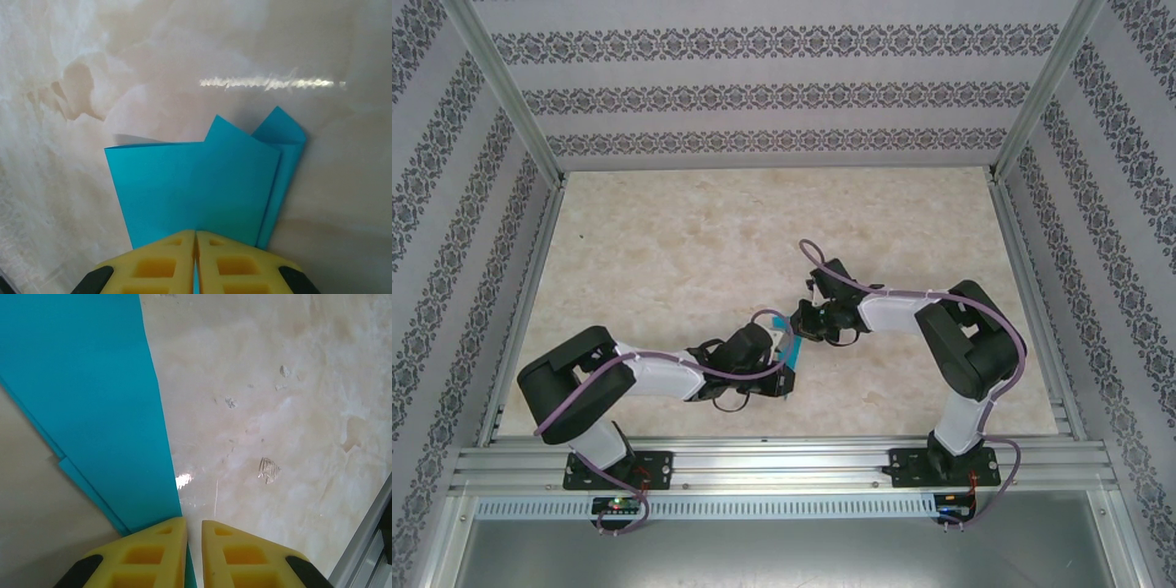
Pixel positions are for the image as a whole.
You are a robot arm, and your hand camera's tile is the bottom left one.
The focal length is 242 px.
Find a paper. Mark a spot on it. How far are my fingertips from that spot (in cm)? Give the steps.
Where the fingertips would meet: at (194, 531), depth ≈ 9.4 cm
Paper: at (80, 386), depth ≈ 7.3 cm
Forward = object depth - fingertip depth = 7.3 - 9.4 = -2.1 cm
Right of the fingertips ≈ -3.5 cm
Down from the fingertips ≈ -5.2 cm
Total distance = √(forward² + right² + down²) = √((-2.1)² + (-3.5)² + (-5.2)²) = 6.6 cm
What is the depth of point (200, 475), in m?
0.102
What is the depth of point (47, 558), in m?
0.070
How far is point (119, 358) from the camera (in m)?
0.080
